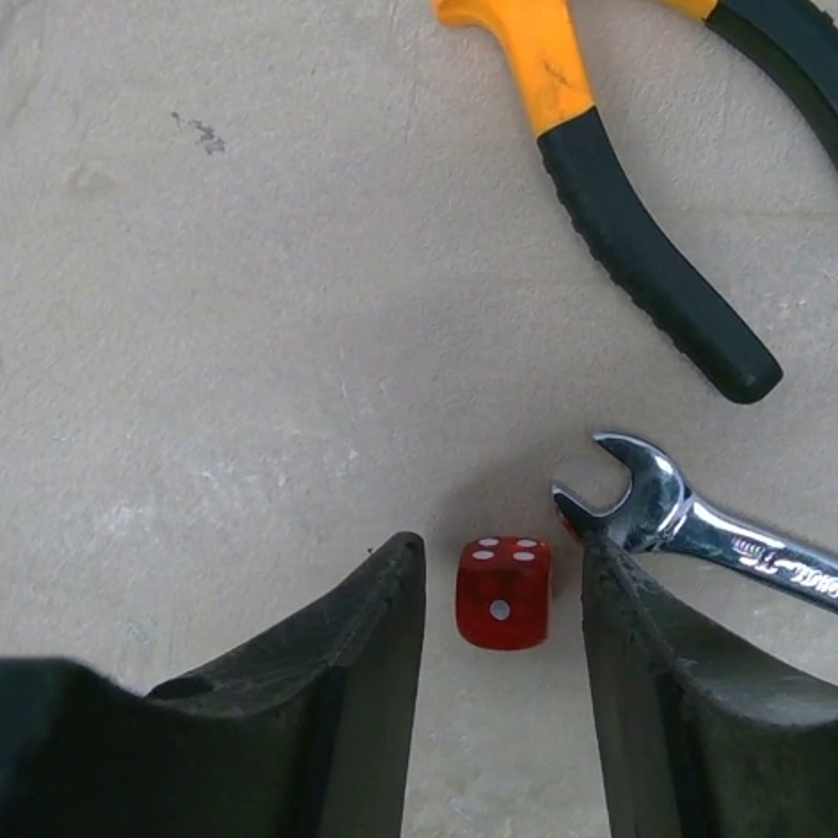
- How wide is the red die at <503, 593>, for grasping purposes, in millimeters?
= 18
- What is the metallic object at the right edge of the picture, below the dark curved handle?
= An open-ended wrench
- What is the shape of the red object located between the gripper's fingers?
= A cube with rounded edges
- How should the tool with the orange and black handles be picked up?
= It should be grasped firmly by one of its black grips.
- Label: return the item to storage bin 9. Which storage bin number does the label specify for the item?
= Bin 9
